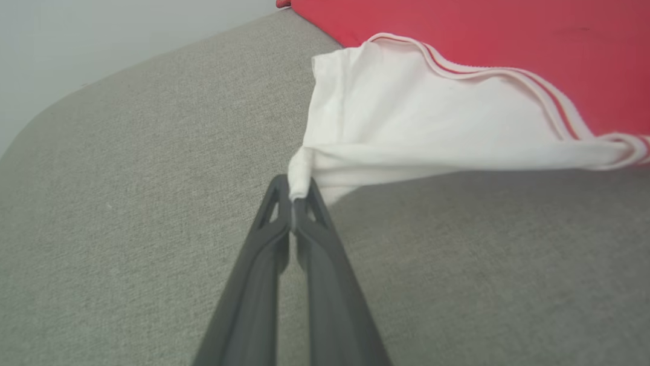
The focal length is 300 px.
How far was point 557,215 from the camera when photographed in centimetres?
15.5

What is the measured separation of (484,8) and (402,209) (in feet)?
0.733

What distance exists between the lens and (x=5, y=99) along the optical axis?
473 mm

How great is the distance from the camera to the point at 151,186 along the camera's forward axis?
20.7cm

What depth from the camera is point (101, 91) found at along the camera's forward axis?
0.336 metres

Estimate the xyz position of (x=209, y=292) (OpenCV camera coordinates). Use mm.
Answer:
(-63, 59, 158)

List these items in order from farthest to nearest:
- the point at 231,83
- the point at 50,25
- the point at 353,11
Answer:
the point at 50,25
the point at 353,11
the point at 231,83

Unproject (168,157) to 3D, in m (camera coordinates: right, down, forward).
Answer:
(-0.122, -0.020, 0.220)

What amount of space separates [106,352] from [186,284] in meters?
0.053

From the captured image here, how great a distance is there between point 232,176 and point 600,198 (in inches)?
8.20

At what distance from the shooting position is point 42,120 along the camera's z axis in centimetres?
33.3

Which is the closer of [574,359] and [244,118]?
[574,359]

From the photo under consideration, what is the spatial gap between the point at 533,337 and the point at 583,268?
41 millimetres

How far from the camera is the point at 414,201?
168 mm

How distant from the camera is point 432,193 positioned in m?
0.168

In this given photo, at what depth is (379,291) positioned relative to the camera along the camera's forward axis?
14.8 cm

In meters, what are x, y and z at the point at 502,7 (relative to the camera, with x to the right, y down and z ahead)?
(0.159, -0.157, 0.260)

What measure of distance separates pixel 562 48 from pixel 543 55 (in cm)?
1.4

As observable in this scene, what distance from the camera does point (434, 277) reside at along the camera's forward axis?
149mm

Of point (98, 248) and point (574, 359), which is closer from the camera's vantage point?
point (574, 359)

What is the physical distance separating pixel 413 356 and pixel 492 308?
4.2 centimetres

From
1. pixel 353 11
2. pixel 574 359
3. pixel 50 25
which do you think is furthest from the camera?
pixel 50 25

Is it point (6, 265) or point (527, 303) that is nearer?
point (527, 303)
